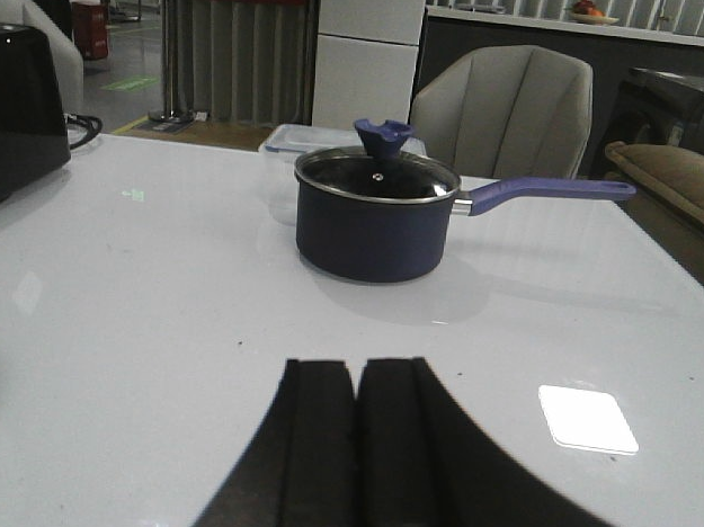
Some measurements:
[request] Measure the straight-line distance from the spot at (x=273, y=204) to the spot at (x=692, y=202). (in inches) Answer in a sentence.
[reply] As the crow flies, the spot at (x=273, y=204) to the spot at (x=692, y=202) is 40.6 in.
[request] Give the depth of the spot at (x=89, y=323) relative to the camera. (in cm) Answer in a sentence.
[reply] The depth of the spot at (x=89, y=323) is 44.6 cm.
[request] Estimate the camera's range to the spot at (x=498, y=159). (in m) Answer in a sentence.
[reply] From the lens, the spot at (x=498, y=159) is about 1.583 m away.
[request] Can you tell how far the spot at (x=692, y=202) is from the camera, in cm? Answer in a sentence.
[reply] The distance from the camera to the spot at (x=692, y=202) is 126.9 cm.
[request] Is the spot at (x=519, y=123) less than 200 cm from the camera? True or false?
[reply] True.
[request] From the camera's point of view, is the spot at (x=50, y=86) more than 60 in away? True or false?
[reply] False.
